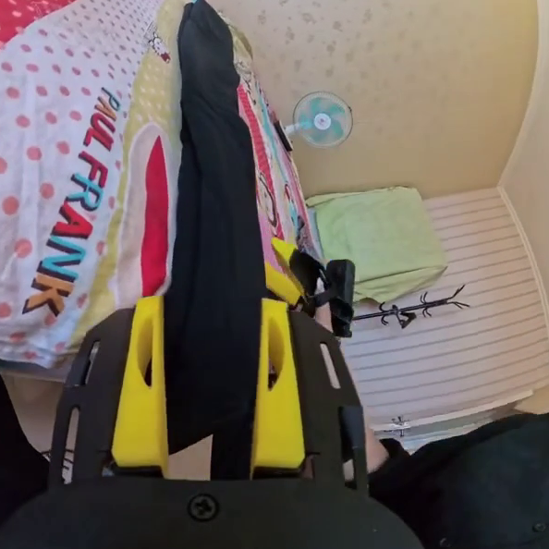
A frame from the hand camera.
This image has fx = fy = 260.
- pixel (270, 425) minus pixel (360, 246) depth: -98.2 in
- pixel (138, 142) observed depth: 7.6 in
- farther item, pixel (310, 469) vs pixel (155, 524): pixel (310, 469)
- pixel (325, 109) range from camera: 61.9 in
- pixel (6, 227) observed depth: 3.1 in
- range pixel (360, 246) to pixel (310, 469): 104.8 in
